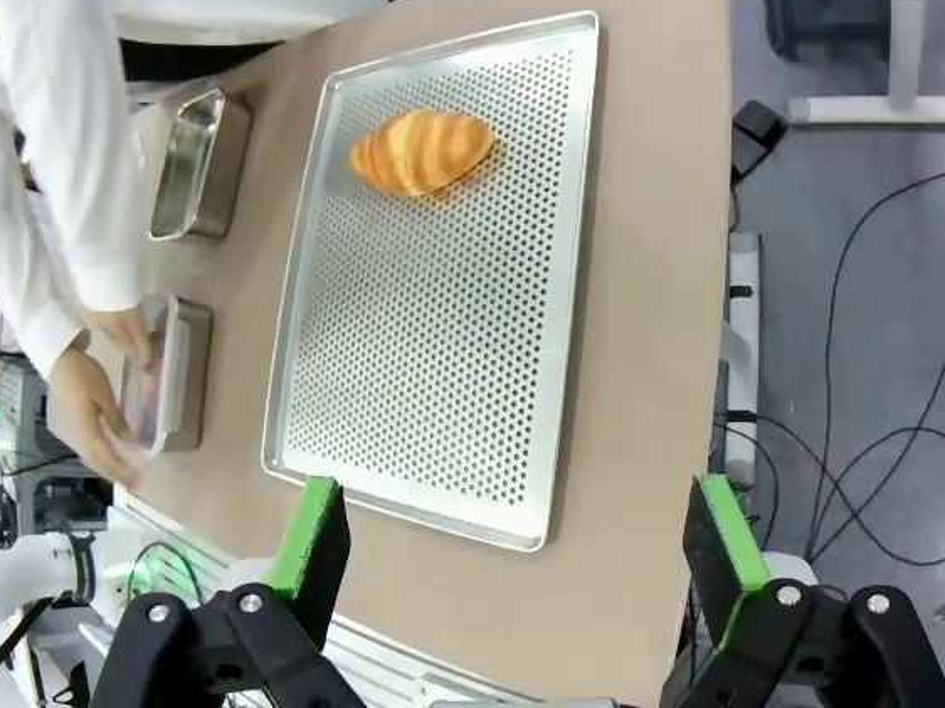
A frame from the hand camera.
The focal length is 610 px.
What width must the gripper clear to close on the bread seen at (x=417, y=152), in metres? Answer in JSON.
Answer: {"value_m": 0.071}
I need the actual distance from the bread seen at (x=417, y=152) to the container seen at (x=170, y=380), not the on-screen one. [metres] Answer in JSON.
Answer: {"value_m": 0.373}
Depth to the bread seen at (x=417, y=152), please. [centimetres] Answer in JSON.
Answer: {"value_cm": 46.1}
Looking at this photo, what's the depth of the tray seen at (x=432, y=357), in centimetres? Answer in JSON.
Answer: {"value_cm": 47.5}
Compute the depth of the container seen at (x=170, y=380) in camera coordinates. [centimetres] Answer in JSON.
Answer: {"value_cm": 57.7}
